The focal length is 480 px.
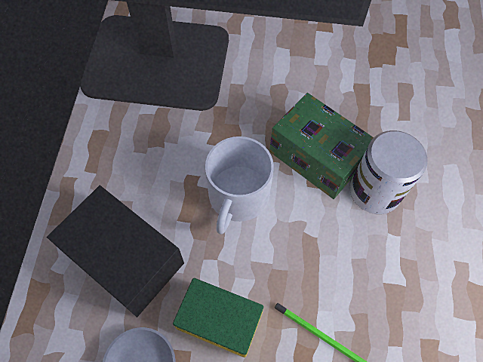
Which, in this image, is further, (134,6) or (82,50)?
(82,50)

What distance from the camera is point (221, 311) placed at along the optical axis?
1.879 ft

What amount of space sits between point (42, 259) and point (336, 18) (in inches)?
20.03

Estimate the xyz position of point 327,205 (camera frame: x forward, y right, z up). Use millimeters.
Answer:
(673, 121, -35)

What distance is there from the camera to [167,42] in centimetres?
74.2

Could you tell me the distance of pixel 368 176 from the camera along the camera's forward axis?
23.54 inches

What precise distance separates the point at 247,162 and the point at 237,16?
299mm

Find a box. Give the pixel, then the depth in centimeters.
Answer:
[319,144], 63.7 centimeters

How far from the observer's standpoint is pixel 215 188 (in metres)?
0.592

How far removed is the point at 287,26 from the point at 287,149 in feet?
0.888

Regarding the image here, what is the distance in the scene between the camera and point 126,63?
76.7 centimetres

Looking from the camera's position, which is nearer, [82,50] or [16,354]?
[16,354]

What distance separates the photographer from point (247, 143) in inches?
24.84

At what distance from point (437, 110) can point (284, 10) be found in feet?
0.965

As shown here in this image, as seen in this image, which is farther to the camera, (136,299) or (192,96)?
(192,96)

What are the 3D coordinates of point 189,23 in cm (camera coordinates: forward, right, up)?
(80.5, -8.7, 26.6)

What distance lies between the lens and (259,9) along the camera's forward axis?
643mm

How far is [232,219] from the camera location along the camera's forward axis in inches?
25.92
